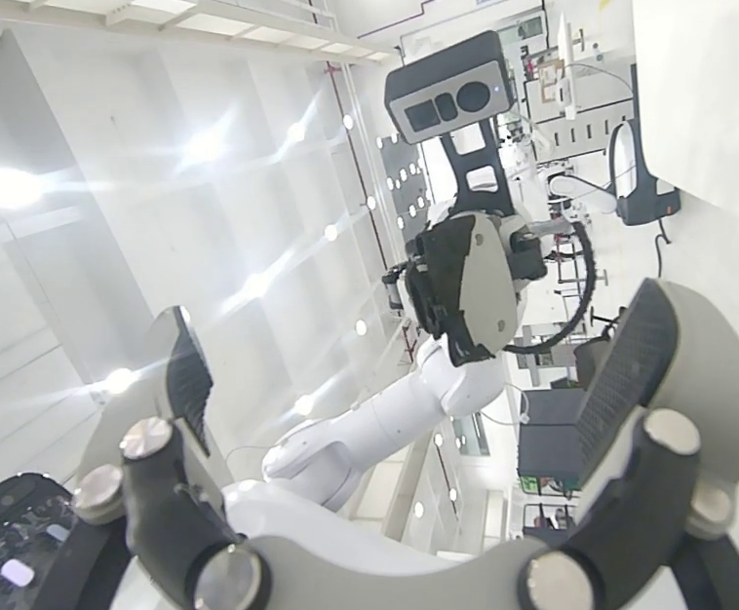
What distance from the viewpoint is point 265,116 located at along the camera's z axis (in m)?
6.709

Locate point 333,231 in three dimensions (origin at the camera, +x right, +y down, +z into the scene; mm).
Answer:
(-579, -1298, 7532)

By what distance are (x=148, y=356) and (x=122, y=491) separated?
33 mm

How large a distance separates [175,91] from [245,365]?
3.727 metres

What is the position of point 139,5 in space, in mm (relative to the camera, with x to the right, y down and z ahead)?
(-2462, -3255, 4677)

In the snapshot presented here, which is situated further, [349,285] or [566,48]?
[349,285]

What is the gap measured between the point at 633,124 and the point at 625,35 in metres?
1.209

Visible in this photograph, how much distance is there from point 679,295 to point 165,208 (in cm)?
607.7

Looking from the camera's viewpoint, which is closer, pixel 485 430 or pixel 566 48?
pixel 566 48

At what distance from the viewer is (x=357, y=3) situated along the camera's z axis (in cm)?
677.0

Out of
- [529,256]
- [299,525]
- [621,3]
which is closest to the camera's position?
[529,256]

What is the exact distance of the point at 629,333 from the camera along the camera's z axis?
8.9 centimetres

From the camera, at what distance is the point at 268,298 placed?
643.9 centimetres

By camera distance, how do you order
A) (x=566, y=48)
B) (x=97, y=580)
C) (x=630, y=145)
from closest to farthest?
(x=97, y=580) < (x=566, y=48) < (x=630, y=145)

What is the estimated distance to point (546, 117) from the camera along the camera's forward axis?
3.178 m

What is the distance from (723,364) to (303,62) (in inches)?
337.35

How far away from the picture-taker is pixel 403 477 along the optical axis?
6.694m

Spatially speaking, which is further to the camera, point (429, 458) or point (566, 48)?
point (429, 458)

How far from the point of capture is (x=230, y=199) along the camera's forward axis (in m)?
6.154

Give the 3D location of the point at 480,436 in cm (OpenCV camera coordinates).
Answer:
(172.1, 198.3, 666.3)

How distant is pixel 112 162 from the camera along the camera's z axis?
5034mm

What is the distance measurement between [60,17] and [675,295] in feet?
20.700

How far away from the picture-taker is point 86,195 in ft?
15.847
